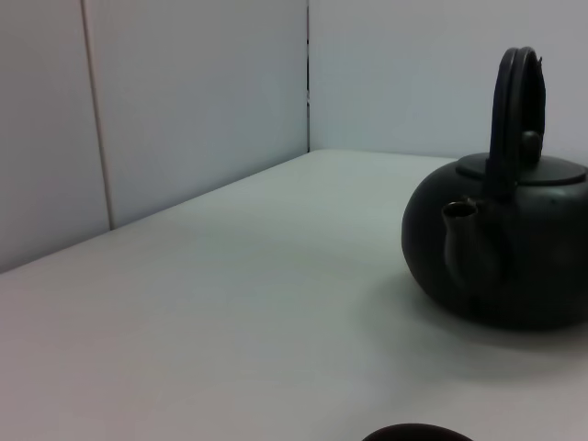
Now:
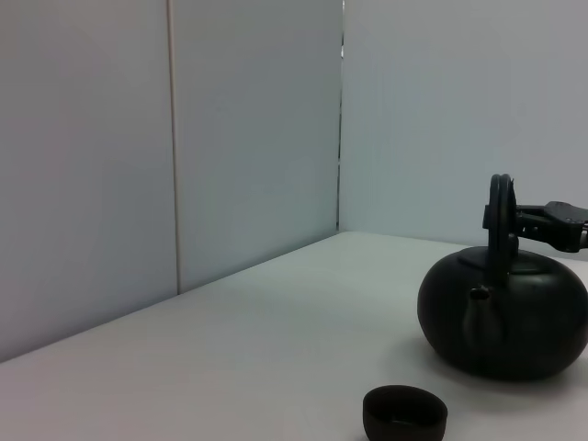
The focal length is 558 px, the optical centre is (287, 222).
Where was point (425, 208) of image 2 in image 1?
[408, 118]
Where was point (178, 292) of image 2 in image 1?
[111, 227]
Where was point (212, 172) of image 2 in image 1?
[142, 75]
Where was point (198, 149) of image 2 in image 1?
[120, 44]
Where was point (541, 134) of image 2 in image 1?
[545, 21]
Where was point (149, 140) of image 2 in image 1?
[45, 29]
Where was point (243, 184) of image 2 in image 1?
[186, 92]
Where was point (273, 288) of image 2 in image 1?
[227, 219]
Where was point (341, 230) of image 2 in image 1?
[312, 148]
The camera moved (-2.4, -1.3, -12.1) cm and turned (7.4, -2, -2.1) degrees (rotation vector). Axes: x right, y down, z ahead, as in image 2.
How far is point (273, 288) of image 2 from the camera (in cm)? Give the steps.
Same point in image 1: (227, 219)
Lens distortion: small
Corrected for the turn = (227, 219) rotated by (-7.4, 2, 2.1) degrees = (245, 289)
Parallax in x = 245 - 273 = -28 px
Pixels from centre = 245 - 287 = -42 px
Depth = (focal length · move right - pixels from centre · move ahead) / parallax = (558 · (-2.4) - (-42) · (-12.1)) / (-28) = (-1339.2 - 508.2) / (-28) = -1847.4 / (-28) = 66.0 cm
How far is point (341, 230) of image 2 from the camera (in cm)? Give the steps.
Same point in image 1: (312, 148)
Lens distortion: small
Corrected for the turn = (312, 148) rotated by (-7.4, 2, 2.1) degrees = (333, 222)
Parallax in x = 333 - 341 = -8 px, too small to triangulate
Estimated depth ≈ 99.7 cm
